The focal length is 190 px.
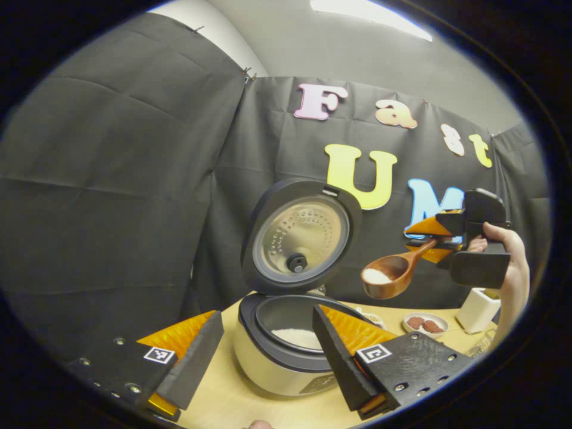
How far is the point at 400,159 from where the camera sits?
81.7cm

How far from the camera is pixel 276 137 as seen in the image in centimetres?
96.6

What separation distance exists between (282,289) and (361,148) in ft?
2.840

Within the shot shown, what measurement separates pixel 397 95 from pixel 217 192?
131.4cm

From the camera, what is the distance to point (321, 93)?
0.959 metres

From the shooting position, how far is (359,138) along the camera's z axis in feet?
2.936

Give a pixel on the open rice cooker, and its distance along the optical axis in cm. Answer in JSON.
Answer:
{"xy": [284, 351], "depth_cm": 20.1}

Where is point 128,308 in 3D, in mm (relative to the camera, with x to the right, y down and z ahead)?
(-595, 418, 452)

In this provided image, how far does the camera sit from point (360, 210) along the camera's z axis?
1.319ft

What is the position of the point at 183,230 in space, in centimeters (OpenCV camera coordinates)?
(-45.7, 8.2, 75.7)

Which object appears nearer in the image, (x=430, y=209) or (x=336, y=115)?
(x=430, y=209)

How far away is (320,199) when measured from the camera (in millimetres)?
362

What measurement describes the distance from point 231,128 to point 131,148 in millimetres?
640

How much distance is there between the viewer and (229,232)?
904 millimetres

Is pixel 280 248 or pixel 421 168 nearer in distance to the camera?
pixel 280 248

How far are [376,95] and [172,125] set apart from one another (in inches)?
45.71

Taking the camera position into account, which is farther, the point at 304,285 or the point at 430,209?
the point at 430,209

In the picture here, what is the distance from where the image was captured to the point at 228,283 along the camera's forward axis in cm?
88.9
